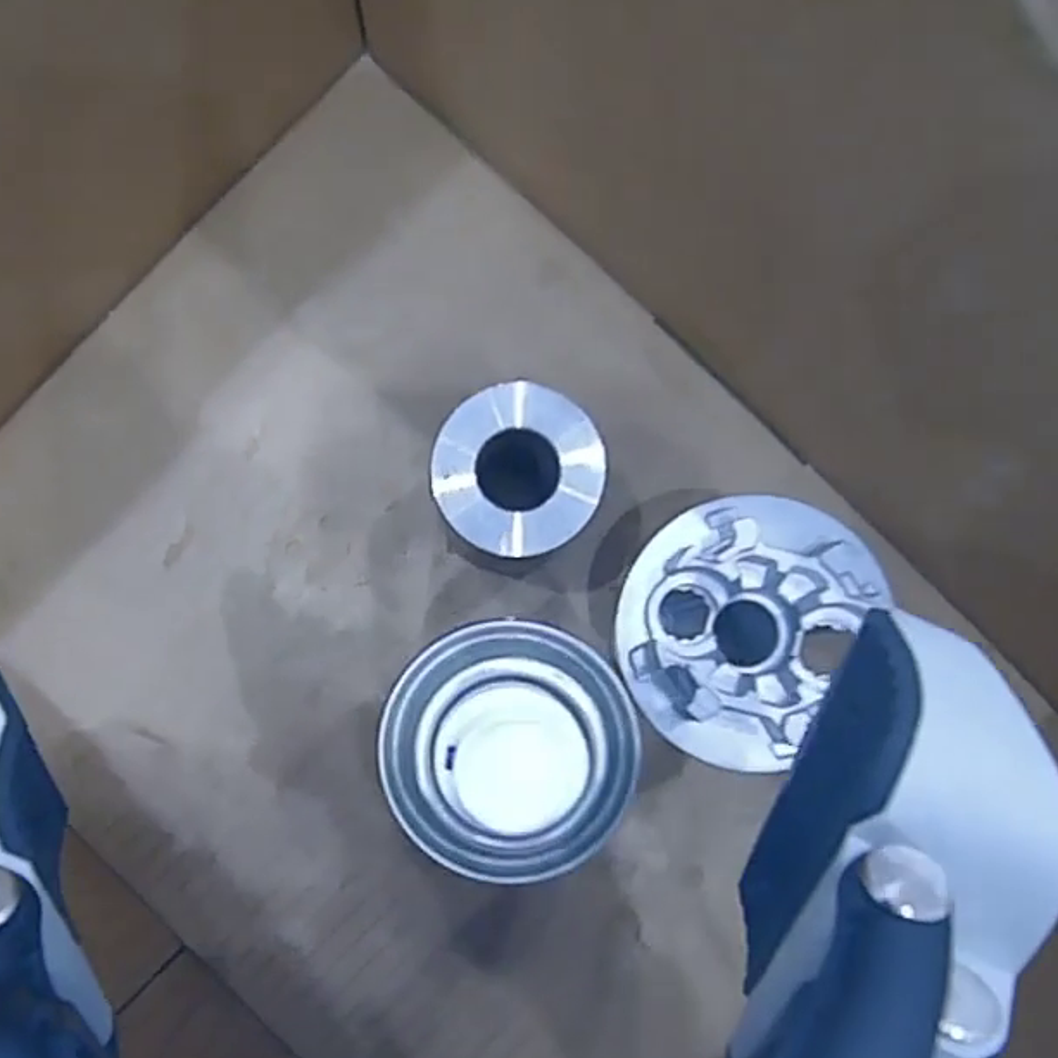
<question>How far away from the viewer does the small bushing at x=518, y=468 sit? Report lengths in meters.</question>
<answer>~0.193 m</answer>
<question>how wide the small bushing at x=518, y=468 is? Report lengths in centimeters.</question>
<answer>~3.9 cm</answer>
